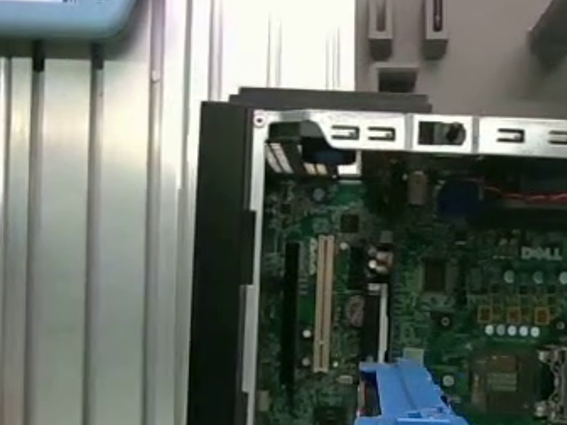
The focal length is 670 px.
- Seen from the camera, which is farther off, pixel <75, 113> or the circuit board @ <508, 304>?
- Pixel <75, 113> is the more distant one.
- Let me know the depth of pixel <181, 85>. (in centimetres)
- Its depth is about 47.5 centimetres.
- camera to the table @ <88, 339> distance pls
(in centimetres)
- It's 46.0 centimetres away.
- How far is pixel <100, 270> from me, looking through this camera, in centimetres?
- Estimated at 46.5 centimetres.
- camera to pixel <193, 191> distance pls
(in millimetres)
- 465 millimetres.
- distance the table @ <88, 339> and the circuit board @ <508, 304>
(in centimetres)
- Around 27.8 centimetres, point to point.
